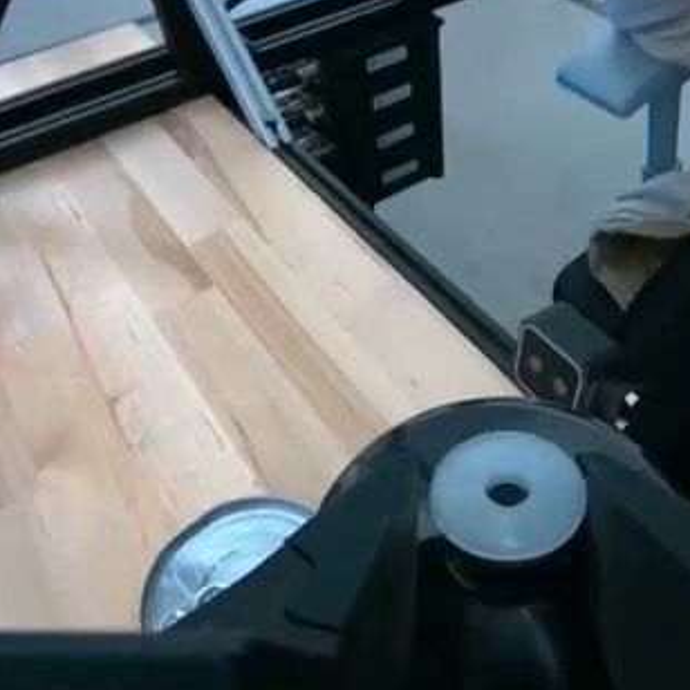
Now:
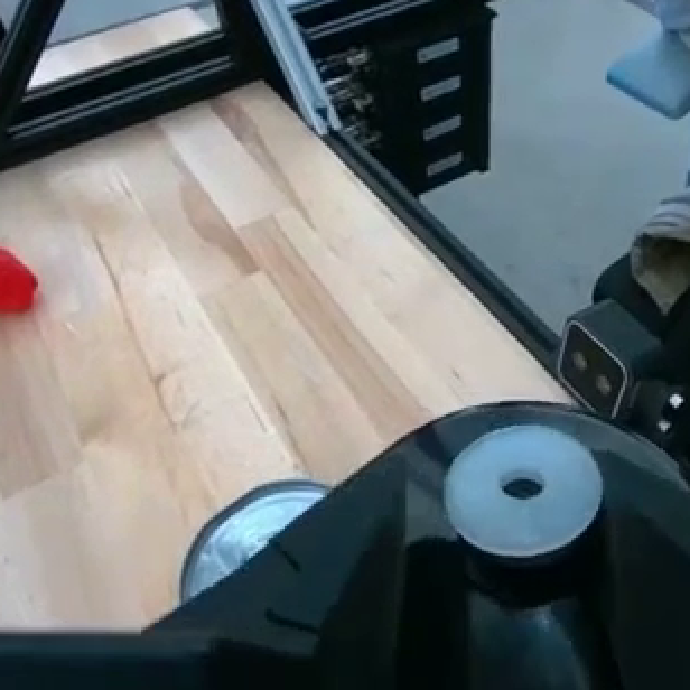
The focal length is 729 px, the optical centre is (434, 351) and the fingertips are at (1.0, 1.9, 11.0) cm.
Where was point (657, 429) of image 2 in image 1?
[616, 428]
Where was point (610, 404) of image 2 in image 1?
[568, 405]
